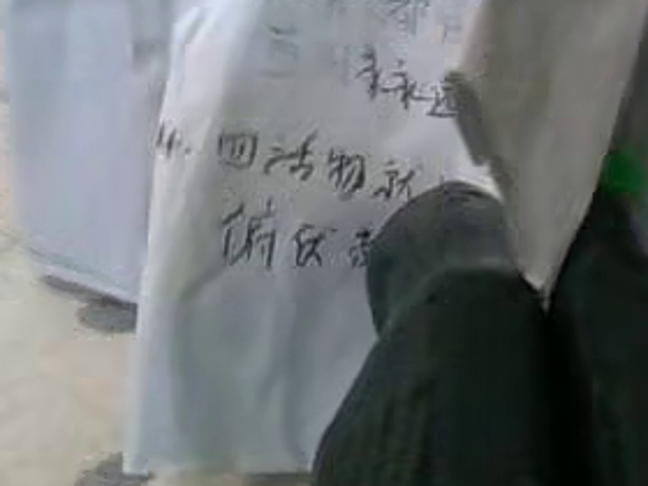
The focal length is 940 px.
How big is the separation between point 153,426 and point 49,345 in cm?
1.6

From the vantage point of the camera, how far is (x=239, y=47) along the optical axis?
10.6 cm

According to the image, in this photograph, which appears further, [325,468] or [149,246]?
[149,246]

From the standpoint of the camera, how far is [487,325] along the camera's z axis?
0.233 feet

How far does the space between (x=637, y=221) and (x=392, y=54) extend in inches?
1.39

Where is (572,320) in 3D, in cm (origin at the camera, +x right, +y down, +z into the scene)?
(1.9, 0.6, 7.3)

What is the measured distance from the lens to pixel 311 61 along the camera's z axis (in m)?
0.108

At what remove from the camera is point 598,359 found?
6.6 centimetres

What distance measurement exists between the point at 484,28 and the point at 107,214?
54 mm

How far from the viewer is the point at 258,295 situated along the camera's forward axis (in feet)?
0.341

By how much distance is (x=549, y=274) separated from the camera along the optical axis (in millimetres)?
85

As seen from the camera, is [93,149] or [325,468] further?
[93,149]

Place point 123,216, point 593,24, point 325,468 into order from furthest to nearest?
point 123,216 > point 593,24 > point 325,468

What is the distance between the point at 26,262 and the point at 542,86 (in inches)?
2.53

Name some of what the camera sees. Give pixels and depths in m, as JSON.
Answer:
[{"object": "paper", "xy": [285, 146], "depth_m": 0.105}]

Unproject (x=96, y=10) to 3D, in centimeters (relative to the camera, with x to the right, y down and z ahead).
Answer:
(-2.8, -2.9, 11.9)

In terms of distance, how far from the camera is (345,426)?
0.075 metres

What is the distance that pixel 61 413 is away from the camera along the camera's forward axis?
0.338 feet
